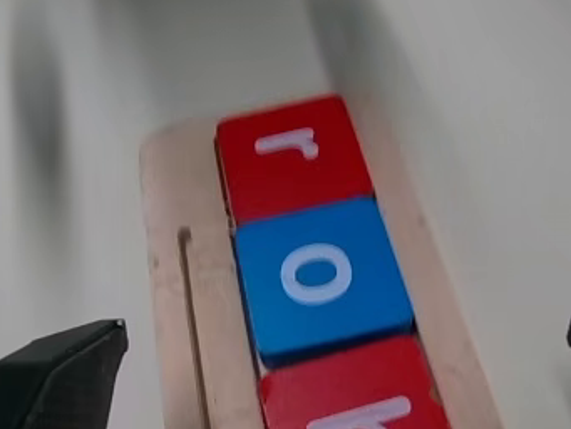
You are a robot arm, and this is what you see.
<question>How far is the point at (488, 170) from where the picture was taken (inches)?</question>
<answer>Approximately 6.2 in.</answer>
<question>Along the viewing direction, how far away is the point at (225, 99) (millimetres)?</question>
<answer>Approximately 174 mm.</answer>
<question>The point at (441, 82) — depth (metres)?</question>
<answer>Approximately 0.174 m.</answer>
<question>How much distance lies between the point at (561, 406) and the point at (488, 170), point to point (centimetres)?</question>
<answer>Approximately 5.8 cm.</answer>
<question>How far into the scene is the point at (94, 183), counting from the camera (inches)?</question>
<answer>Approximately 6.4 in.</answer>
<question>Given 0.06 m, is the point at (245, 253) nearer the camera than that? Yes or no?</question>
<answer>No.</answer>
